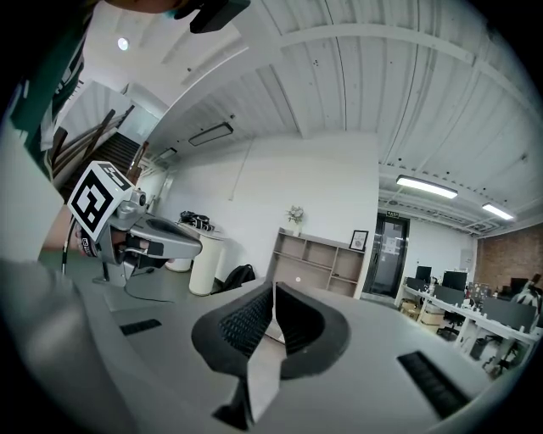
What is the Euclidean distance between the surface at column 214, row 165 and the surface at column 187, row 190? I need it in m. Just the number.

1.005

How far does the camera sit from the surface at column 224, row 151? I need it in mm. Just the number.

2515

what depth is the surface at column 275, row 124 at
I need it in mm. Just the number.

1850

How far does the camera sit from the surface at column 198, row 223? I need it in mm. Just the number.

1499

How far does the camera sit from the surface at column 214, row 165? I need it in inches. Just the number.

99.2

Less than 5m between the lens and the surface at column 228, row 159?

yes

